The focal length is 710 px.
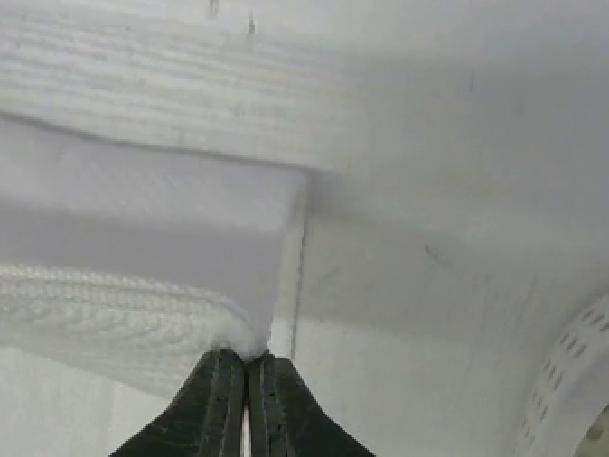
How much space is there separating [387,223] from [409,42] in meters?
0.06

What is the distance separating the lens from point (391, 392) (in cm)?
27.3

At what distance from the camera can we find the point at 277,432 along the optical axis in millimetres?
96

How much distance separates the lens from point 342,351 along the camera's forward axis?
0.890 feet

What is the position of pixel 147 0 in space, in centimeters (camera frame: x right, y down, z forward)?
(-5.6, -8.0, 25.1)

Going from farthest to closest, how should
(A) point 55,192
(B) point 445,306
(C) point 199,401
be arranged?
(B) point 445,306 > (A) point 55,192 > (C) point 199,401

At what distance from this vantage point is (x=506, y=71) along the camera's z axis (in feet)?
0.82

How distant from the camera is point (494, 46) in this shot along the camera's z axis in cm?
24.8

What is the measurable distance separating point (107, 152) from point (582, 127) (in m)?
0.17

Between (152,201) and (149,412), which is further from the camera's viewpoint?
(149,412)

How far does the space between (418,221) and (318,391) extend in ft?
0.25

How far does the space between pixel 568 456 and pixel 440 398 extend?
0.09 m

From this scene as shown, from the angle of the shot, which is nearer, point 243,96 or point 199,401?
point 199,401

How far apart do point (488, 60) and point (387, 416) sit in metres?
0.14

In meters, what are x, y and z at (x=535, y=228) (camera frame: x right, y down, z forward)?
(0.081, 0.000, 0.258)

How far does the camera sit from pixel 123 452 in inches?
3.45

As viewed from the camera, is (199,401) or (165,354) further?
(165,354)

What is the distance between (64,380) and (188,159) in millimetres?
106

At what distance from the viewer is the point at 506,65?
0.25 metres

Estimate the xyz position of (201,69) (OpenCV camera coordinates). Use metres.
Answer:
(-0.037, -0.056, 0.255)

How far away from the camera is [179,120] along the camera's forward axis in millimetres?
258

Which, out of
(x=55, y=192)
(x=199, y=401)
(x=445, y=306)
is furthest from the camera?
(x=445, y=306)

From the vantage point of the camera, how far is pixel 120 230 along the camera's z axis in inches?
9.32
